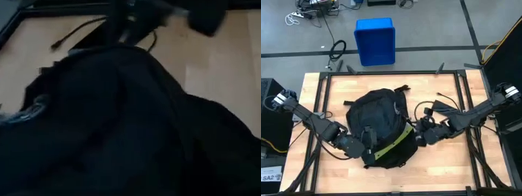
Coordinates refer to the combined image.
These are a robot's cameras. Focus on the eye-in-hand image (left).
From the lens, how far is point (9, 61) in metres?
0.607

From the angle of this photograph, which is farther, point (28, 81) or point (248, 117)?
point (28, 81)

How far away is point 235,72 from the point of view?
432 millimetres

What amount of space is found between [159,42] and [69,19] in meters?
0.280

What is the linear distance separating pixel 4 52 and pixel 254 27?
60.7cm

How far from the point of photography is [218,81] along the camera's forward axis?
430 millimetres

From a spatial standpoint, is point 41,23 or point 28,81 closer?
point 28,81

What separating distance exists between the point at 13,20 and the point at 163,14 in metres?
0.579

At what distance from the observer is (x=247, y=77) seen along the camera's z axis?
0.419 m

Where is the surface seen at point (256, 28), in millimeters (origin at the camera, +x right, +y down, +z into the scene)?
(275, -151, 489)

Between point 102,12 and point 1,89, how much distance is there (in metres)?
0.310

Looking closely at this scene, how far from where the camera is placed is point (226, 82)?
42.3cm

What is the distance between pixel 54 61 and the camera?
22.43 inches

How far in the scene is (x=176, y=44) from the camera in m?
0.512

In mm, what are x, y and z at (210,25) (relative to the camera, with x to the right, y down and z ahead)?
(81, -74, 233)

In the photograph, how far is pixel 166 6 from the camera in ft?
0.810
